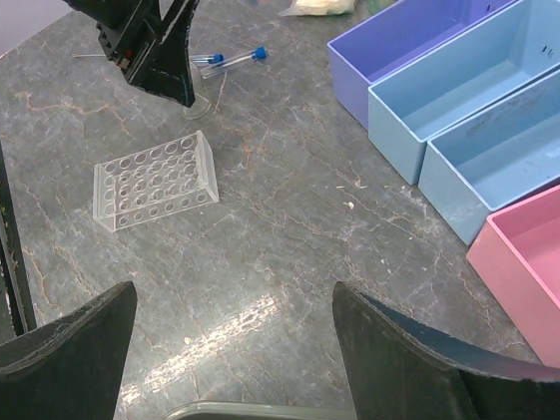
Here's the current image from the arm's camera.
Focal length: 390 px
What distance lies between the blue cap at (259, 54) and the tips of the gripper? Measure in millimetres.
426 millimetres.
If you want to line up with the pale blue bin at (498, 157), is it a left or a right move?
Right.
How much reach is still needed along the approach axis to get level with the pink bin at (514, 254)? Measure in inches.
2.9 inches.
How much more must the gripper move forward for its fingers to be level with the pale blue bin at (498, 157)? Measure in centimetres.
20.2 centimetres.
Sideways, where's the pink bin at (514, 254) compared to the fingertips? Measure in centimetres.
Right 18.2 centimetres.
